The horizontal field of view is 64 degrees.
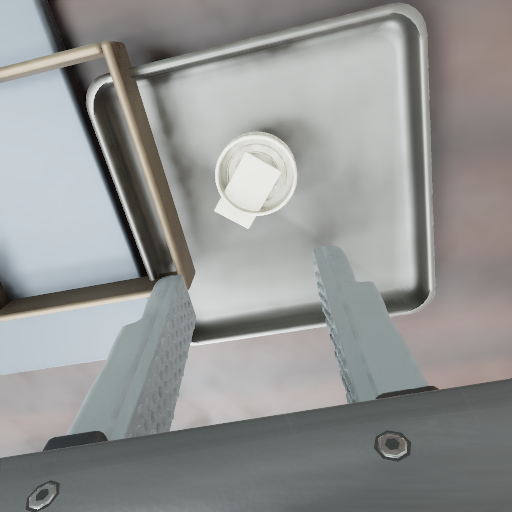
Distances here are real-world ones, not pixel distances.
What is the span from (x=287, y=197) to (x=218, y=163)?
0.026 meters

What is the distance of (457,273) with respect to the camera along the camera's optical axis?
6.72 inches

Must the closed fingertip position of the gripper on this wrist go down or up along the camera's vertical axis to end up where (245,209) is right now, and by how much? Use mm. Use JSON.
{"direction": "up", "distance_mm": 27}

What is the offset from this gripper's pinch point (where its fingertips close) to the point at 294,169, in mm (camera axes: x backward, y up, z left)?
(18, 39, -14)

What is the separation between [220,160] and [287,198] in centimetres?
2.6

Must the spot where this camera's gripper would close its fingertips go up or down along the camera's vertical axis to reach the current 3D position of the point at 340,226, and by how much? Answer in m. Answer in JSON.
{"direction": "up", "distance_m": 0.022}

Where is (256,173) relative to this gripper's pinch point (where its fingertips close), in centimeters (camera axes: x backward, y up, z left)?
(1.4, 3.8, -0.2)

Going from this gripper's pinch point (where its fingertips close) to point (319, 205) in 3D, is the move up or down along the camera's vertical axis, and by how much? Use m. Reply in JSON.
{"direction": "up", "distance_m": 0.030}

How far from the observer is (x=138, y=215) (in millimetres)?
156

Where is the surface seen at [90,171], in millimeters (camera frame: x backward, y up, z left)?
(-151, 31, 61)

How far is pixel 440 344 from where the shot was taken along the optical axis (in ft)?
0.612

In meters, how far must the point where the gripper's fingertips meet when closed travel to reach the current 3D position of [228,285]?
0.025

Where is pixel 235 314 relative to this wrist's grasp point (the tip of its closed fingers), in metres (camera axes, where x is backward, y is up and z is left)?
(-0.028, -0.015, 0.008)

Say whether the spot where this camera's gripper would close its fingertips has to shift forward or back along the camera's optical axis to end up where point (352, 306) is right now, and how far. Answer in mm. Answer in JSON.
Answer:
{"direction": "back", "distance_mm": 45}

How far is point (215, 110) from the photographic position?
144 millimetres

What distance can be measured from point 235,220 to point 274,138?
1.25 inches

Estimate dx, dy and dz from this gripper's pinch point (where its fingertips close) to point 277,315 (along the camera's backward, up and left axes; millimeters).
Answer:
(-25, -15, -11)

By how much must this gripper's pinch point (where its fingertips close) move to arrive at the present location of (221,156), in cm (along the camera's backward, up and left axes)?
(1.8, 4.3, 1.0)

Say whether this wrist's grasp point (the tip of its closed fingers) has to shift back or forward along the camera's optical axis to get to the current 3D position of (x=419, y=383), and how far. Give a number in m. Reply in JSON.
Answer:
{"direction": "back", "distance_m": 0.073}

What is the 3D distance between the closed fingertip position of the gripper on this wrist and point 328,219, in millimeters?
39
